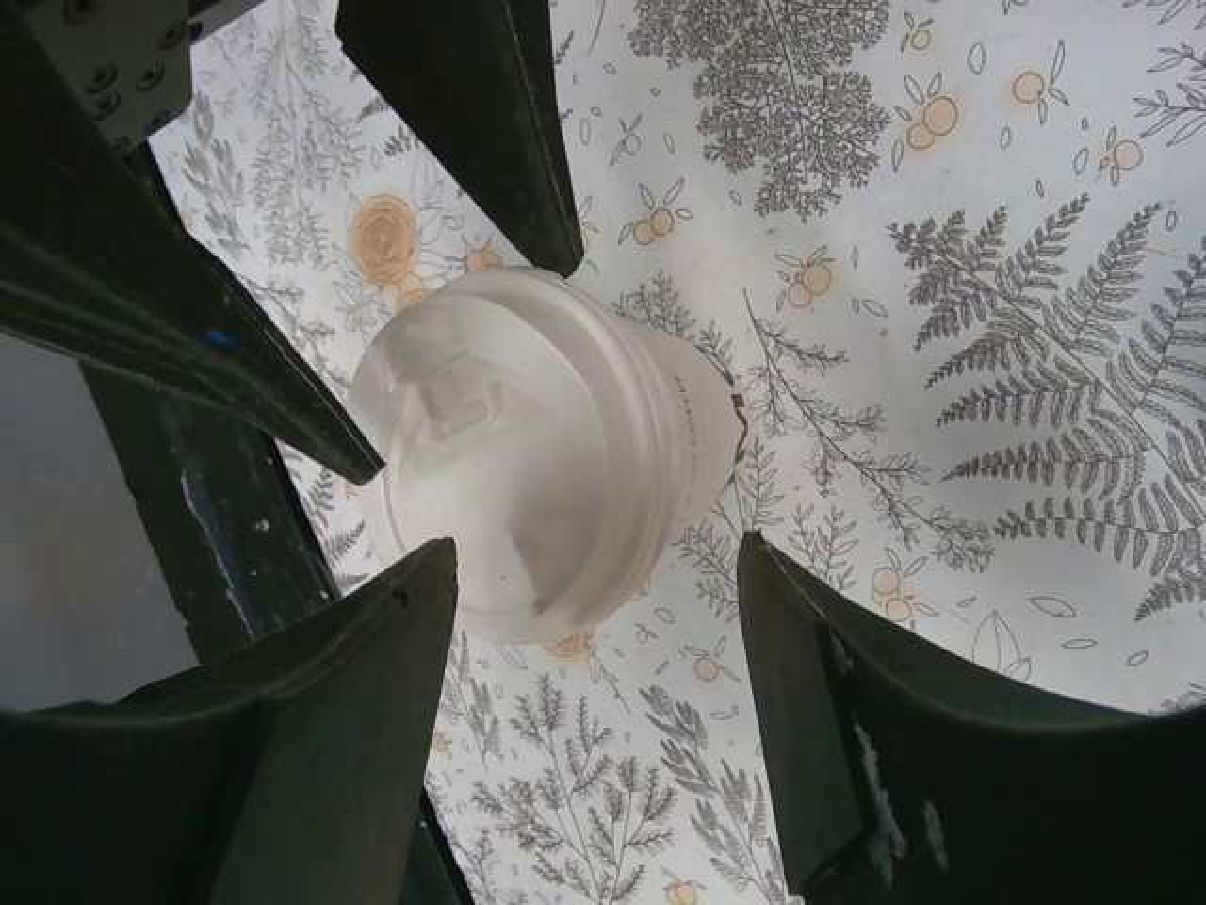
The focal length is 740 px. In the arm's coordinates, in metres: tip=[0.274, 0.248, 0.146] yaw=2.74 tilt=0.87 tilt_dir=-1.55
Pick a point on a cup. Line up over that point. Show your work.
Cup: pixel (554, 434)
Spot straight below the gripper: (616, 547)
Error right in the image ~ -0.013 m
Error up in the image ~ 0.024 m
Image right, in the arm's axes = (cos(yaw), sin(yaw)) = (cos(2.74), sin(2.74)) = (-0.920, 0.391)
Image up, in the arm's axes = (-sin(yaw), cos(yaw)) = (-0.391, -0.920)
Move = error right * image right + error up * image up = -0.013 * (-0.920, 0.391) + 0.024 * (-0.391, -0.920) = (0.003, -0.027) m
New position = tip + move = (0.274, 0.248) + (0.003, -0.027) = (0.277, 0.221) m
Distance to move = sqrt(0.003**2 + (-0.027)**2) = 0.027 m
Lined up already (within 0.02 m)? 0.027 >= 0.02, so no
